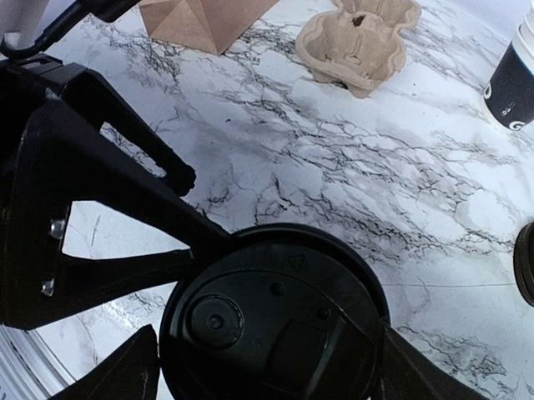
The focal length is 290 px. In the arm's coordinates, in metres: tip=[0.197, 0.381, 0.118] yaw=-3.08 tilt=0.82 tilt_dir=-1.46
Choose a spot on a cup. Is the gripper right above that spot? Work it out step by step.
Cup: pixel (499, 96)
Going straight down, the gripper lands at: (263, 343)
Gap right in the picture ≈ 0.255 m
Gap up in the picture ≈ 0.193 m
Picture right, in the arm's axes = (cos(yaw), sin(yaw)) = (cos(-3.08), sin(-3.08)) = (-0.998, -0.062)
Picture up, in the arm's axes = (-sin(yaw), cos(yaw)) = (0.062, -0.998)
Move = gap right * picture right + gap up * picture up = 0.255 * (-0.998, -0.062) + 0.193 * (0.062, -0.998) = (-0.243, -0.208) m
Goal = tip + move = (0.197, 0.381) + (-0.243, -0.208) = (-0.046, 0.173) m
Distance to move = sqrt((-0.243)^2 + (-0.208)^2) = 0.320 m
Lined up (within 0.02 m)? 0.320 >= 0.02, so no
